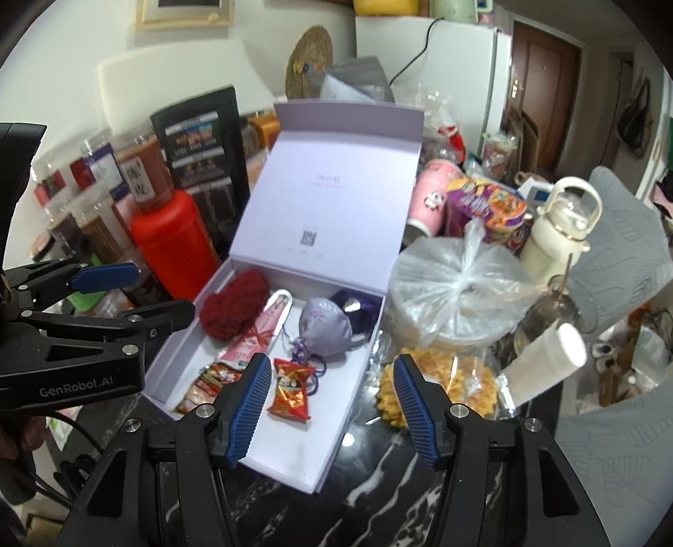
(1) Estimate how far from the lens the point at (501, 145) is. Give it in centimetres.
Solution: 49.5 centimetres
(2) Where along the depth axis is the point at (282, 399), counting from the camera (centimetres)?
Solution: 23.9 centimetres
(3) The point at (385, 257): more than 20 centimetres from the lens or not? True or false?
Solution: true
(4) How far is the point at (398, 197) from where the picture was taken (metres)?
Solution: 0.313 metres
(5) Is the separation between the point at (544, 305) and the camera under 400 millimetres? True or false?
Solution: true
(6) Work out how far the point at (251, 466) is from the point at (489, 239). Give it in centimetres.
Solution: 38.4 centimetres
